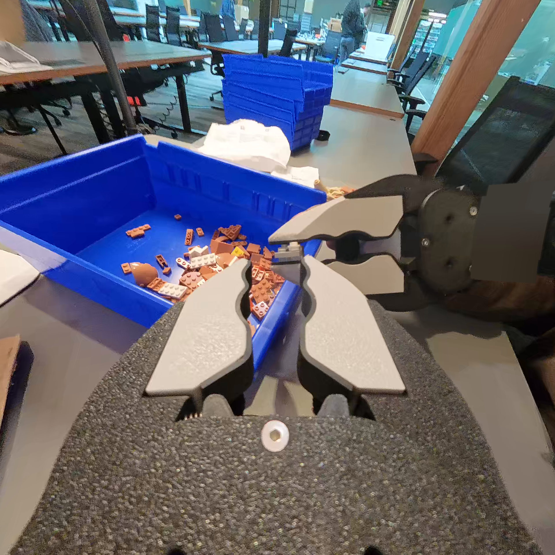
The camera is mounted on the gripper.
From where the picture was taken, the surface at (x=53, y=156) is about 210 centimeters away.
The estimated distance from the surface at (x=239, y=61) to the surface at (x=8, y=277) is 79 centimeters.
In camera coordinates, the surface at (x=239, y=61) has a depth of 69 centimeters.
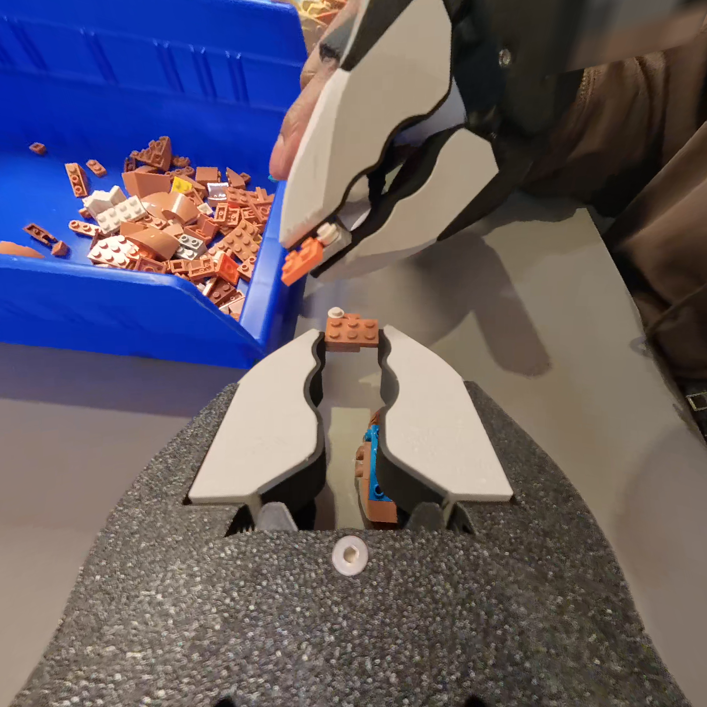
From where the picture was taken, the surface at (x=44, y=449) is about 16 centimeters away.
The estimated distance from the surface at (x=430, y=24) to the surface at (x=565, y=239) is 24 centimeters.
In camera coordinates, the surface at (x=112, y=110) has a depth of 23 centimeters.
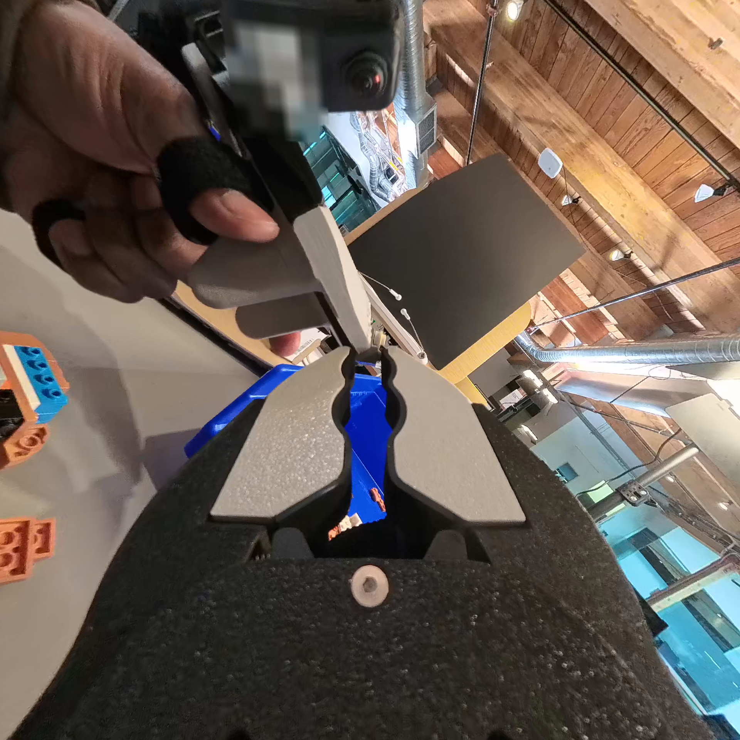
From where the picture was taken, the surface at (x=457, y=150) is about 436 centimeters away.
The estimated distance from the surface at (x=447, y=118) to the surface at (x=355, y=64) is 546 centimeters.
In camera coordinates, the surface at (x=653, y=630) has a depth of 224 centimeters.
